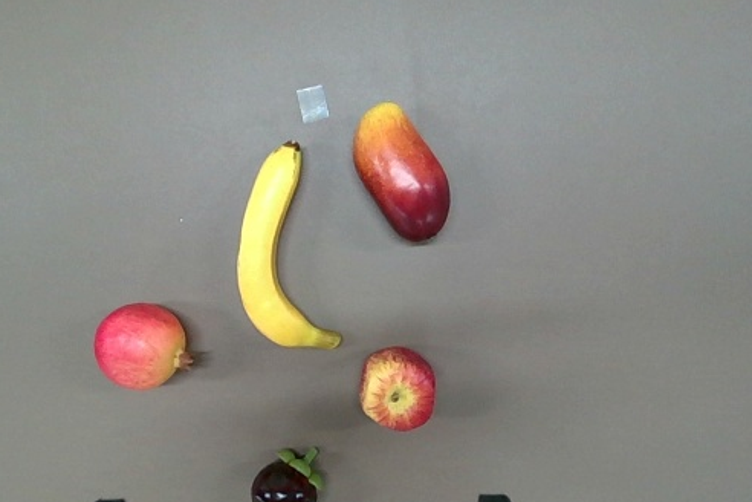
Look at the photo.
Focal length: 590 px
<question>If the pomegranate-like red fruit at (142, 345) were shoved to the left across the picture, would it head toward the middle or the edge?</question>
<answer>the edge</answer>
<question>Which side of the red-yellow mango, right or left from the camera's view, is nearer to the dark mangosteen for a hand to reach in?</question>
<answer>left</answer>
<question>To place a cup beside the pomegranate-like red fruit at (142, 345) on the side away from the banana, should it go left or right of the pomegranate-like red fruit at (142, 345) in the image?</question>
<answer>left</answer>
<question>Would the claim 'the banana sits to the left of the red-yellow mango from the camera's view' be a mistake?</question>
<answer>no</answer>
<question>True or false: from the camera, it is false that the apple is left of the dark mangosteen?</question>
<answer>true</answer>
